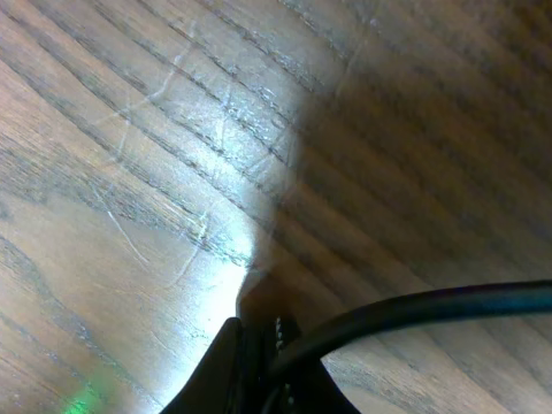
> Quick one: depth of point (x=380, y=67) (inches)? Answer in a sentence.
It's about 2.6 in away.
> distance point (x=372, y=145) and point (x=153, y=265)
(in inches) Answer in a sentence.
I'd say 2.4 in.
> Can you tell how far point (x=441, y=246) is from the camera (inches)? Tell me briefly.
Approximately 3.0 in.
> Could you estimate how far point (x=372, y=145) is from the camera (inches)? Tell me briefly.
Roughly 2.8 in.
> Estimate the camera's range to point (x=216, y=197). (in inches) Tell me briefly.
Approximately 3.3 in.
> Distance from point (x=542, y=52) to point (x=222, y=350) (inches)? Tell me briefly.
Around 3.0 in.
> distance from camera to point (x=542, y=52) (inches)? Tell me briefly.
Approximately 2.4 in.
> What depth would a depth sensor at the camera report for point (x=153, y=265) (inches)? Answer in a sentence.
It's 3.8 in away.
